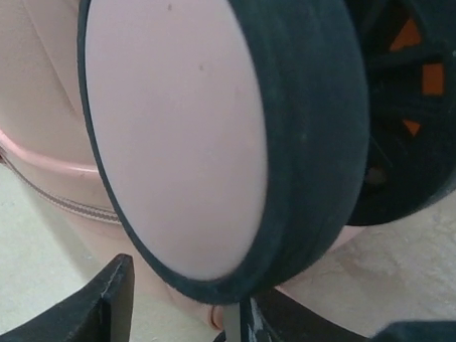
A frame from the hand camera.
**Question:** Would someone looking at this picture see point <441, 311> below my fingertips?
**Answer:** yes

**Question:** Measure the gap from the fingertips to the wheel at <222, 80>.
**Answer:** about 4.2 inches

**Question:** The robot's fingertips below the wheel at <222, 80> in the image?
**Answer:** yes

